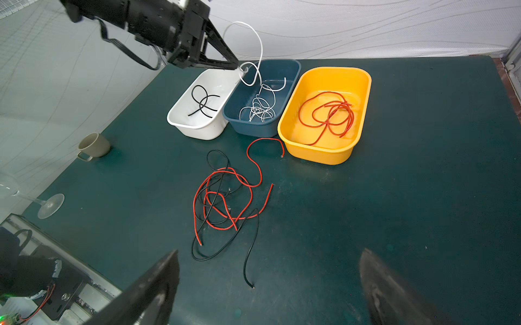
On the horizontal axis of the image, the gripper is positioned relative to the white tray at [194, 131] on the right.
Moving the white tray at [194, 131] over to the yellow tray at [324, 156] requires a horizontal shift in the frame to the right.
